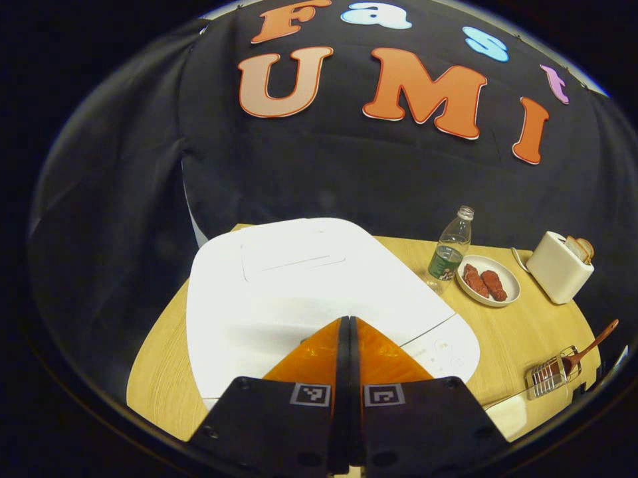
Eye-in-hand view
Query: Need the closer of point (x=475, y=236) and the white plate at (x=507, y=273) to the camera. Reply in plain English.
Result: Comparing how far point (x=475, y=236) and the white plate at (x=507, y=273) are from the camera, the nearer is the white plate at (x=507, y=273).
Query: checking depth order, point (x=458, y=249) or point (x=393, y=166) nearer the camera? Reply in plain English.
Result: Weighing point (x=458, y=249) against point (x=393, y=166) for camera distance, the nearer is point (x=458, y=249).
Query: What's the distance from my viewpoint to point (x=418, y=376)? Reply in plain English.
Result: The camera is separated from point (x=418, y=376) by 6.9 centimeters.
Query: How much distance separates the camera from point (x=502, y=362)? Reply in plain English.
Result: The range from the camera to point (x=502, y=362) is 20.5 centimeters.
